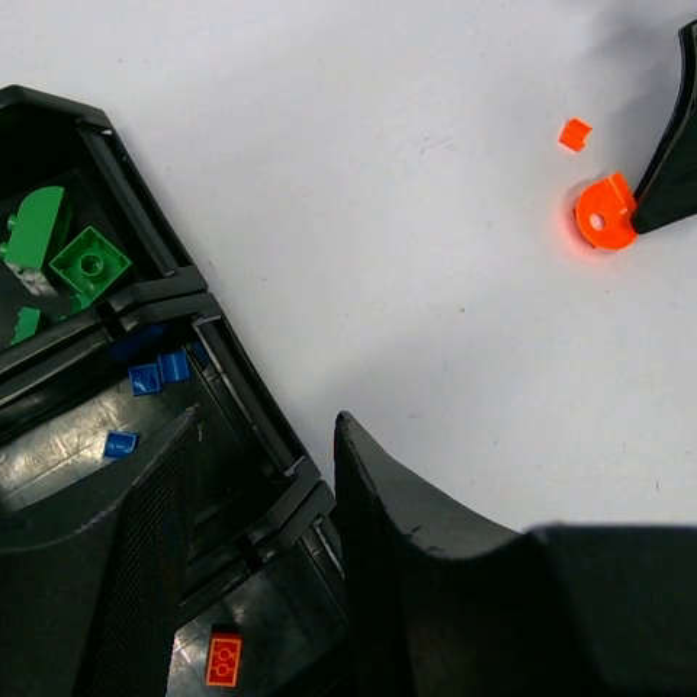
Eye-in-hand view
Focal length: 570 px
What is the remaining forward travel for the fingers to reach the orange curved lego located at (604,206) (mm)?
Measured along the approach axis, the fingertips are short of the orange curved lego located at (604,206) by 237 millimeters.

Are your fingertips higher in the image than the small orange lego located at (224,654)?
Yes.

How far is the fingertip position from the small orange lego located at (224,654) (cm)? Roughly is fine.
Measured from the fingertips, the small orange lego located at (224,654) is 21 centimeters away.

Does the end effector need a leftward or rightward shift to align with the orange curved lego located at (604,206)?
To center on the orange curved lego located at (604,206), the arm must translate right.

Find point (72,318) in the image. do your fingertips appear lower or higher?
In the image, the fingertips appear lower than point (72,318).

